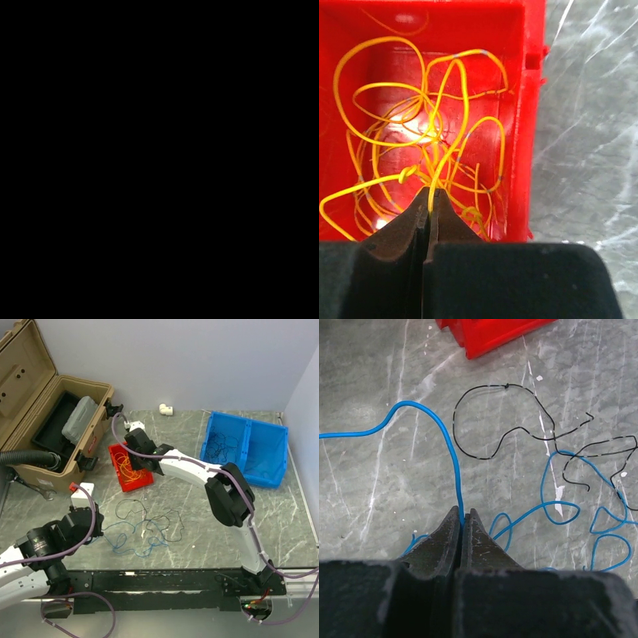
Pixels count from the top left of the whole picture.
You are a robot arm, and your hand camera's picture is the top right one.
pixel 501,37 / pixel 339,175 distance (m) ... 0.125
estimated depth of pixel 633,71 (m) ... 0.213
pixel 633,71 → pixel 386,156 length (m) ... 0.183
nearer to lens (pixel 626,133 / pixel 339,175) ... pixel 339,175
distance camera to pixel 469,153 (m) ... 0.206
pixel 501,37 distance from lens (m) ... 0.163
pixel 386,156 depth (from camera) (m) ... 0.203
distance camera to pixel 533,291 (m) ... 0.031
